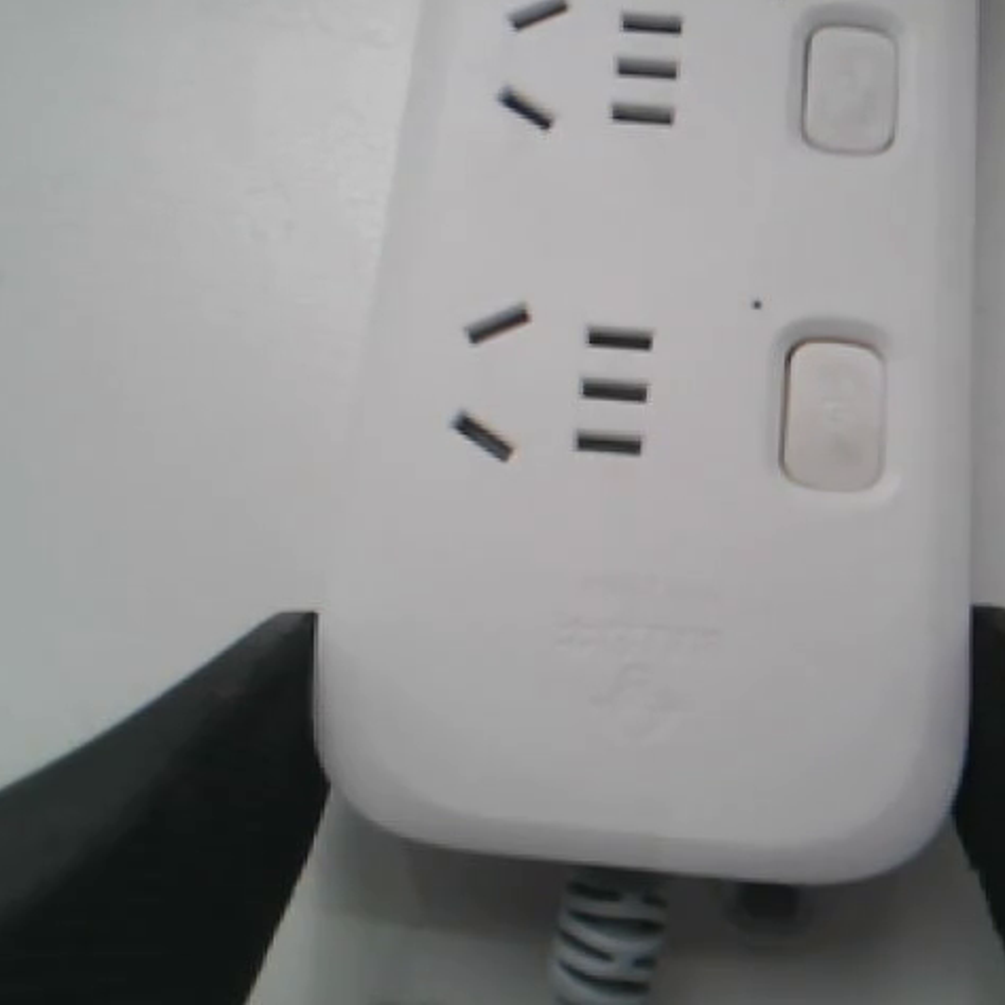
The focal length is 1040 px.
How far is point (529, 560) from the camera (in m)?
0.111
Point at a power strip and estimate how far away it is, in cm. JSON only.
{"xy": [647, 618], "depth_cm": 10.9}
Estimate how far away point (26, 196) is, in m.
0.156
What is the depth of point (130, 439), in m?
0.146
